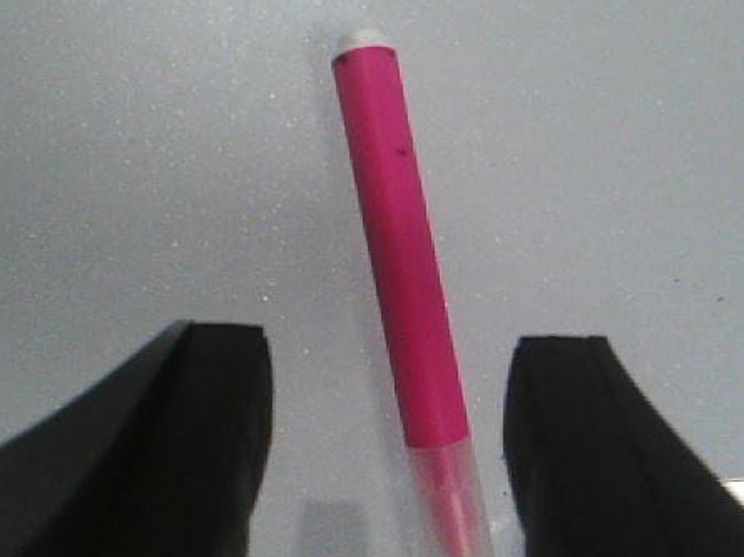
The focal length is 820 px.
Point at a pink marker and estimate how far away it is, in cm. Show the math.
Position in the image: (363, 67)
Opposite edges: (384, 333), (446, 321)
Size in the image = sqrt((446 - 384)^2 + (333 - 321)^2) = 63 px
Actual size ≈ 1.5 cm
Depth = focal length * actual size / size in the image = 820 * 1.5 / 63 = 19.5 cm
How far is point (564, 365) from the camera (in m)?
0.107
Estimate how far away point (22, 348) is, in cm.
19.5
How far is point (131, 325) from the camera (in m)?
0.196
